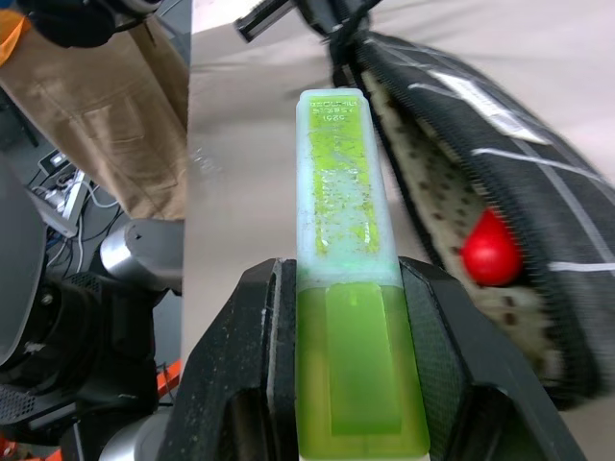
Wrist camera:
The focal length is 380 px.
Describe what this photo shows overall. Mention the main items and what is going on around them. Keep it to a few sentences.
A gripper with dark fingers holds a translucent green object with a worn label, which looks like a highlighter, over a pale tabletop. An open, dark zippered pouch with white lines and a spotted lining lies on the table, with something red and shiny inside. To the left, beyond the table's edge, are someone's tan trousers, some robot parts and a tangle of cables.

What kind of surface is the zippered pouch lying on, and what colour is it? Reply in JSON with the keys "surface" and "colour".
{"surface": "tabletop", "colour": "pale beige-grey"}

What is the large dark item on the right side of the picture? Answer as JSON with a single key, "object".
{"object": "open zippered pouch"}

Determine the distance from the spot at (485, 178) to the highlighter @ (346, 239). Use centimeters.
roughly 5.4 cm

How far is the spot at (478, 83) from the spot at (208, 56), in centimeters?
roughly 29.4 cm

